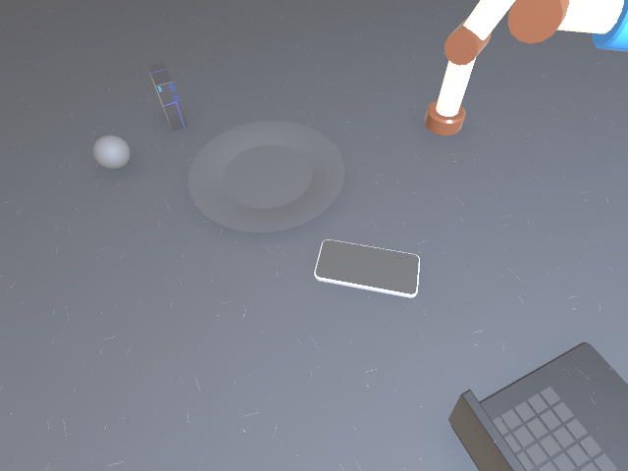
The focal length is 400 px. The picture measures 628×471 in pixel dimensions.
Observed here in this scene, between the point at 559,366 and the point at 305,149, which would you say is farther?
the point at 305,149

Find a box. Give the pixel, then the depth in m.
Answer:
(168,95), 0.702 m

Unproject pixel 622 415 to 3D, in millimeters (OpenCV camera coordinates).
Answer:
(342, 200, 442)

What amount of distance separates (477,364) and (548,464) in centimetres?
11.8

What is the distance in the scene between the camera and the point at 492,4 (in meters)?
0.556

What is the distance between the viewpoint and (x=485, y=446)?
1.007 feet

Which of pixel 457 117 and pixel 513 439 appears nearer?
pixel 513 439

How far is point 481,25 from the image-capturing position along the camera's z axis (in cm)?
58.3

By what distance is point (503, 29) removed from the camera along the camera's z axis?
96.9 cm

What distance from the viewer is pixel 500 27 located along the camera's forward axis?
3.199 ft

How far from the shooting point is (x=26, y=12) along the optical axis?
1051 millimetres

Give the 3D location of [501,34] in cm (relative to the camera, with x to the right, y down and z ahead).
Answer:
(45.0, -48.1, 95.6)

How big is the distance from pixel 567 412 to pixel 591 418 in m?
0.025

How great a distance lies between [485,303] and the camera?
0.538 m

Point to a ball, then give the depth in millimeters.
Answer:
[111,152], 657 millimeters

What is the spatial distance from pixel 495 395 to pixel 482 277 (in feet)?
0.546

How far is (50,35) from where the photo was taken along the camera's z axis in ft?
3.205

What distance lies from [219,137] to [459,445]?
598mm

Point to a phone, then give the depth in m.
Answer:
[368,268], 0.563 m
